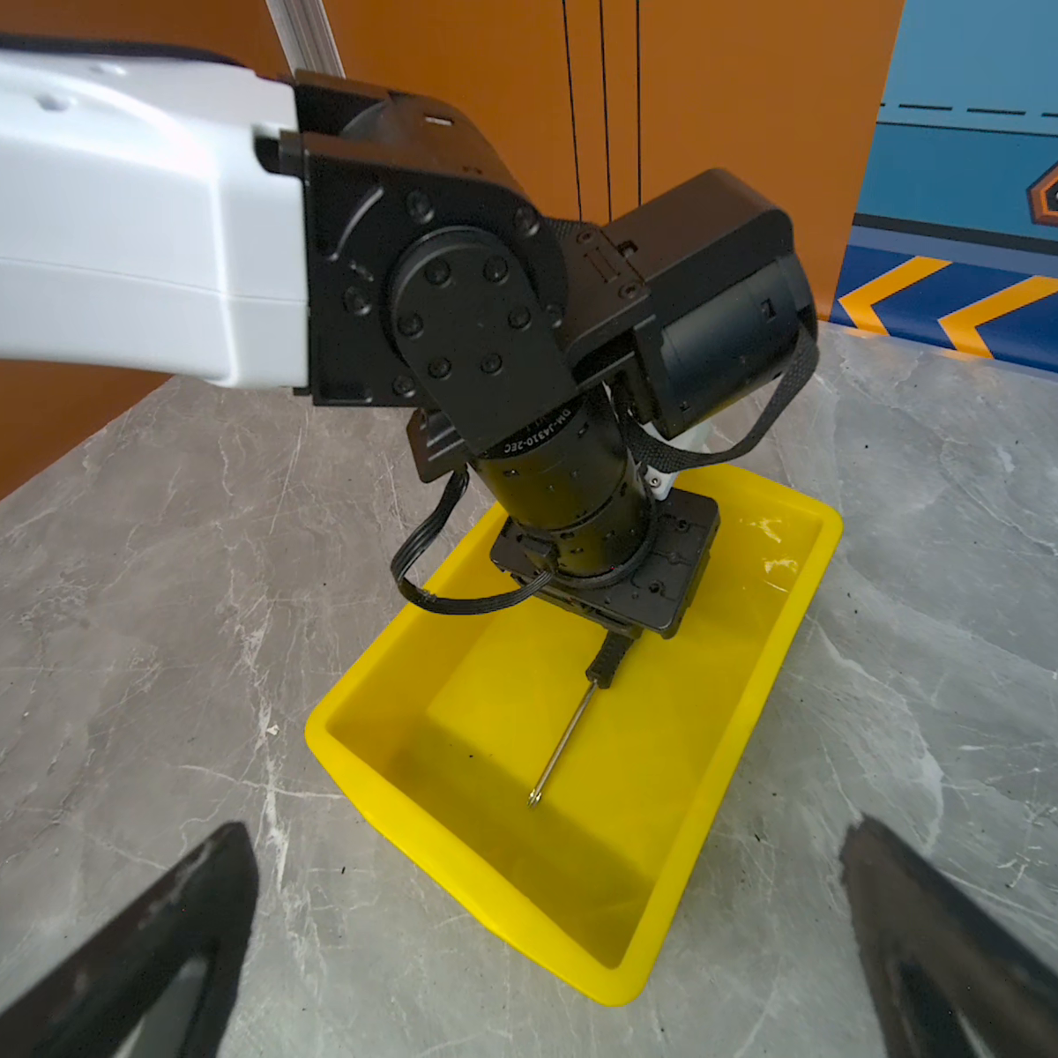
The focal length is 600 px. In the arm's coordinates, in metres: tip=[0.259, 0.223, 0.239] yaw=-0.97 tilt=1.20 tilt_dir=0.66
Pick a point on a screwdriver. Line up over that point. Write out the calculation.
Screwdriver: at (600, 674)
Going straight down, the gripper lands at: (607, 974)
Offset right in the image ≈ 0.003 m
Offset up in the image ≈ 0.136 m
Image right, in the arm's axes = (cos(yaw), sin(yaw)) = (cos(-0.97), sin(-0.97)) = (0.565, -0.825)
Image up, in the arm's axes = (-sin(yaw), cos(yaw)) = (0.825, 0.565)
Move = offset right × image right + offset up × image up = 0.003 × (0.565, -0.825) + 0.136 × (0.825, 0.565) = (0.114, 0.074) m
New position = tip + move = (0.259, 0.223) + (0.114, 0.074) = (0.373, 0.297) m
Length of the move = √(0.114² + 0.074²) = 0.136 m
Lined up to begin with (within 0.02 m)? 0.136 ≥ 0.02, so no
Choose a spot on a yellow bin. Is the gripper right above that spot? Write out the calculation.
Yellow bin: at (436, 729)
Going straight down, the gripper lands at: (607, 974)
Offset right in the image ≈ -0.095 m
Offset up in the image ≈ 0.117 m
Image right, in the arm's axes = (cos(yaw), sin(yaw)) = (cos(-0.97), sin(-0.97)) = (0.565, -0.825)
Image up, in the arm's axes = (-sin(yaw), cos(yaw)) = (0.825, 0.565)
Move = offset right × image right + offset up × image up = -0.095 × (0.565, -0.825) + 0.117 × (0.825, 0.565) = (0.043, 0.144) m
New position = tip + move = (0.259, 0.223) + (0.043, 0.144) = (0.302, 0.367) m
Length of the move = √(0.043² + 0.144²) = 0.150 m
Lined up (within 0.02 m)? 0.150 ≥ 0.02, so no
